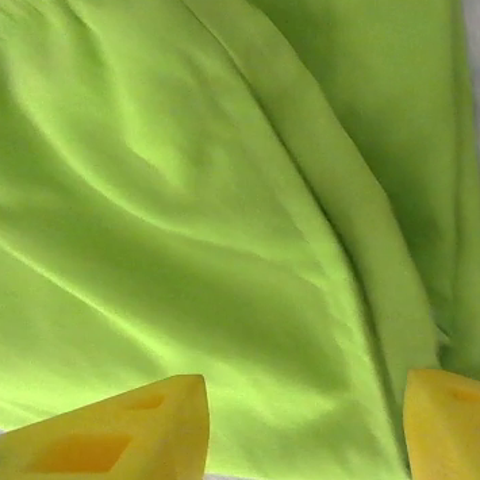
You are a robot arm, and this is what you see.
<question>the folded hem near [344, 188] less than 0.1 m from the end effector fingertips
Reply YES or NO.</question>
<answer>YES</answer>
